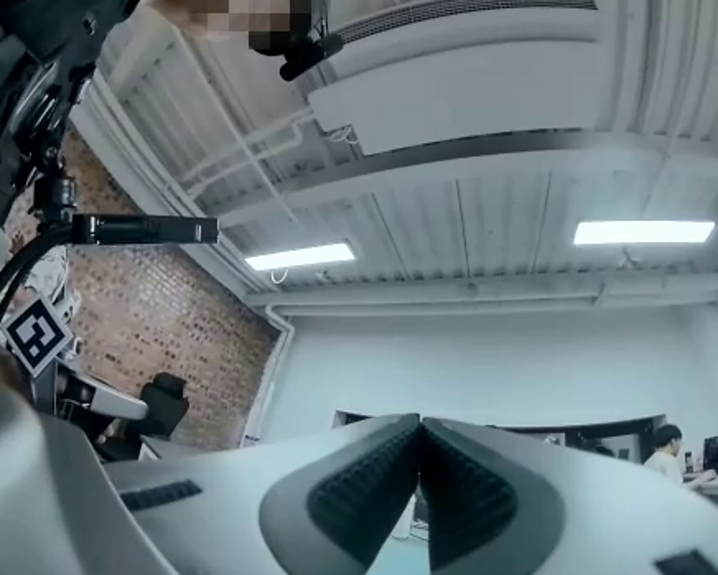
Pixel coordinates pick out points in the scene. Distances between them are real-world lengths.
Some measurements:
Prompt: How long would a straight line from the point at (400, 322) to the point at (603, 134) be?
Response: approx 102.3 inches

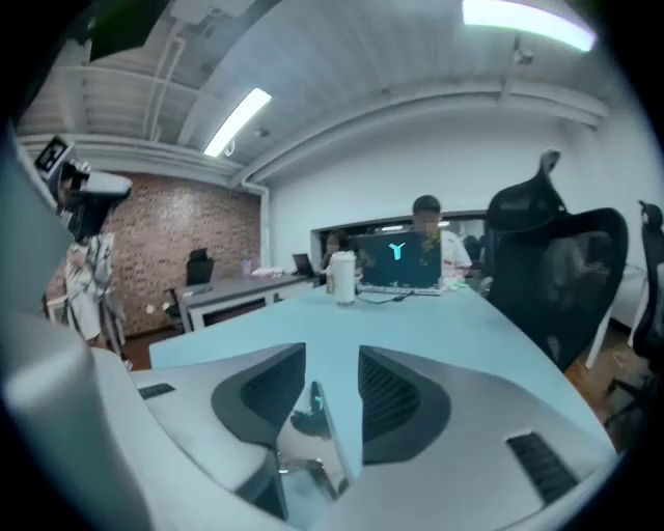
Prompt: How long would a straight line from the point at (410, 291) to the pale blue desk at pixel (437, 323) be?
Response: approx 10.7 inches

